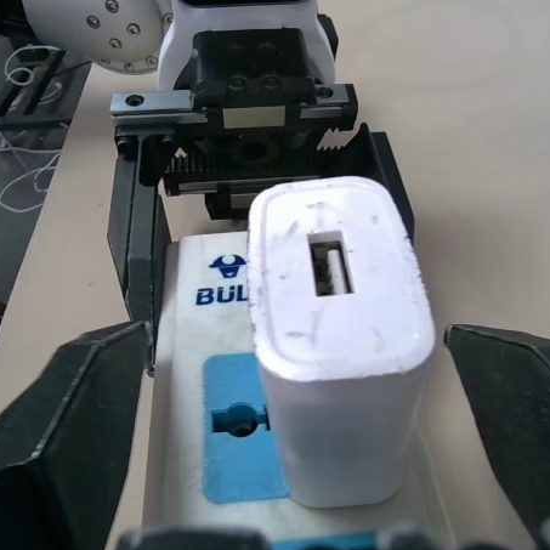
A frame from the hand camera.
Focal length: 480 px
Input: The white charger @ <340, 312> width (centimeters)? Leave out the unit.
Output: 2.7
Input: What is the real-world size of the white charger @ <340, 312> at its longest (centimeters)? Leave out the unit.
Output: 6.3
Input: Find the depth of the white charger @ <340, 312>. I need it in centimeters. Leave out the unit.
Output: 7.6
